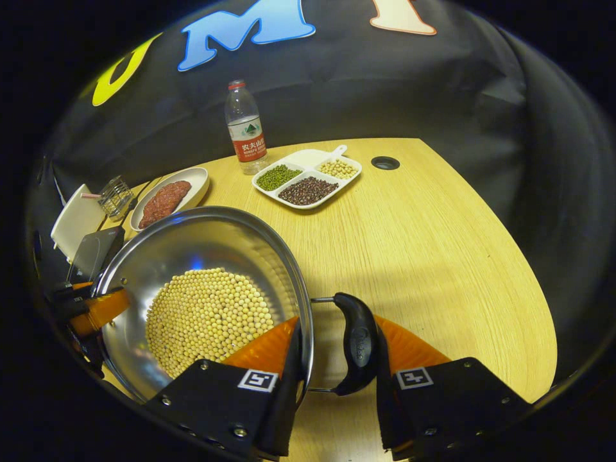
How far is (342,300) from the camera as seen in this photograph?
4.91 inches

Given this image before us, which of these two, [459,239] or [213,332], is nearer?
[213,332]

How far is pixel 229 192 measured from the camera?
0.37m

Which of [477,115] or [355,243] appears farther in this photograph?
[477,115]

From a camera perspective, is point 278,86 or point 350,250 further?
point 278,86

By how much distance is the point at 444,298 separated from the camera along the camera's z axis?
0.16m

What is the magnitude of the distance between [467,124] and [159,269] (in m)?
0.73

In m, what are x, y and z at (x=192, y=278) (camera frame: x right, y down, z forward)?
(-0.144, 0.064, 0.220)

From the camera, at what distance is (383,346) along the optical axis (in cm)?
8.8

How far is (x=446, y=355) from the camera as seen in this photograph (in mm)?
120

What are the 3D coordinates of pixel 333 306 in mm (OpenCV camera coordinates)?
(23, 81, 182)

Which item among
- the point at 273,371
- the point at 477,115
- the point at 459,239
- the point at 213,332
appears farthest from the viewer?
the point at 477,115

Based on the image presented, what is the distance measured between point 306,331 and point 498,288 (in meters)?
0.22

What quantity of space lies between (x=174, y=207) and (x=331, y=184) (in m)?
0.31

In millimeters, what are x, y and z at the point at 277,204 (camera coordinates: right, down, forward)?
(-48, -47, 315)

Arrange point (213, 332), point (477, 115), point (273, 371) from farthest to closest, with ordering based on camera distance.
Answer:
point (477, 115), point (213, 332), point (273, 371)

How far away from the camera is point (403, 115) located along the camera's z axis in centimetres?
39.2

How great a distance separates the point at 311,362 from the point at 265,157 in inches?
15.83

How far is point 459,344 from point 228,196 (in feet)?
1.37

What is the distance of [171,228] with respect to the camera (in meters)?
0.21

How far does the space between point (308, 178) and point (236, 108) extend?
0.20 metres

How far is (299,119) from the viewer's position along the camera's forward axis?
0.43 m

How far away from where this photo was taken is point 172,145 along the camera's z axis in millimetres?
455
